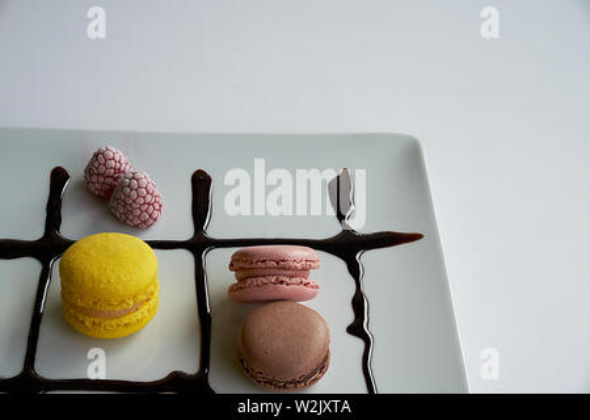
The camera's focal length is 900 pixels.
What distance separates the brown chocolate macaron near 283,345 from the camera?
about 406 millimetres
What distance separates the macaron shell near 273,289 from the camera?
about 423 millimetres
What distance separates the pink macaron near 273,273 from the camera?
about 427 millimetres
What distance separates the pink raspberry near 137,200 from the camera?
about 454 millimetres
What distance separates the yellow macaron near 109,285 from the camera?
about 404 millimetres
Would the yellow macaron near 109,285 make it through a 30 millimetres-wide passage?
no
What does the pink macaron near 273,273 measure lengthwise?
about 39 millimetres
